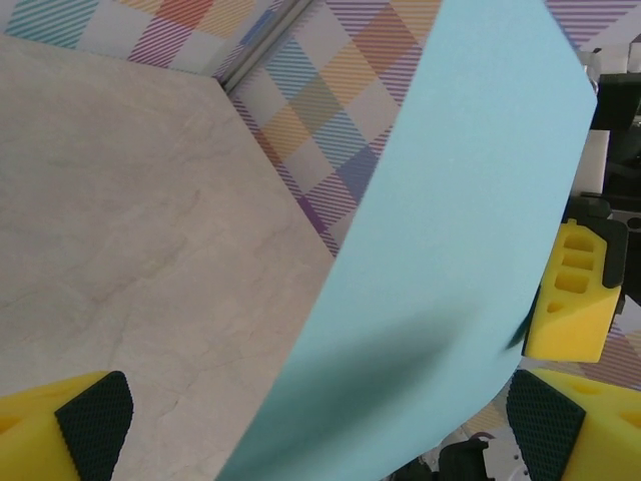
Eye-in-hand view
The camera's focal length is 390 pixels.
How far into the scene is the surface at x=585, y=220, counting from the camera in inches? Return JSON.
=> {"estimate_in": 6.8}
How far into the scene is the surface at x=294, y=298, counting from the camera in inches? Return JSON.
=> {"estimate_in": 24.1}
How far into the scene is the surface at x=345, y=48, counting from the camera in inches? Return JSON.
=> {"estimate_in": 29.6}
